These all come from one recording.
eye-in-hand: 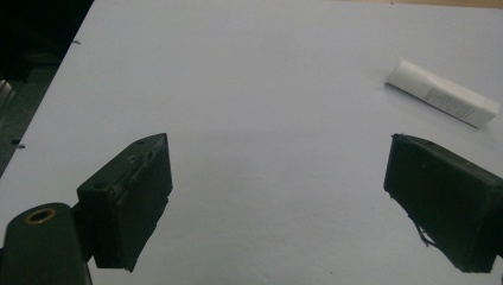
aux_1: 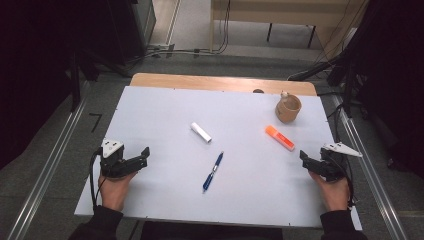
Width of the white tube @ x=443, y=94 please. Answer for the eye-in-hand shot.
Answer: 25 mm.
